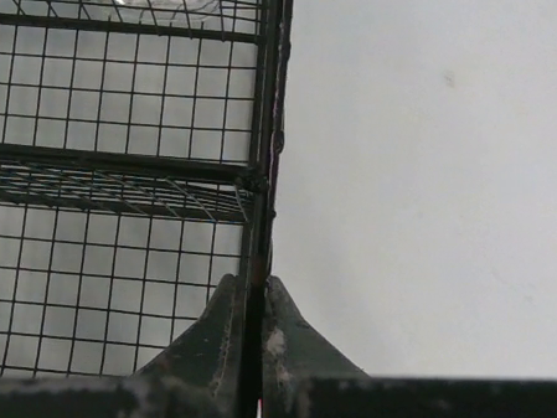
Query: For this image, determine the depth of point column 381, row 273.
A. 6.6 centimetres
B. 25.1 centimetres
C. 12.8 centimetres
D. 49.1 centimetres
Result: B
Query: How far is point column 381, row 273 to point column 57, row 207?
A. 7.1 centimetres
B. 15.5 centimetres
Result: B
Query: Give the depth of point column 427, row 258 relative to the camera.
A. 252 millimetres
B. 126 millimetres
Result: A
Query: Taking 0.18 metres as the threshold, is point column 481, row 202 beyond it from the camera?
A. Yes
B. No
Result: A
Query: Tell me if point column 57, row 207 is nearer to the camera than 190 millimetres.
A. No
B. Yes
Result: A
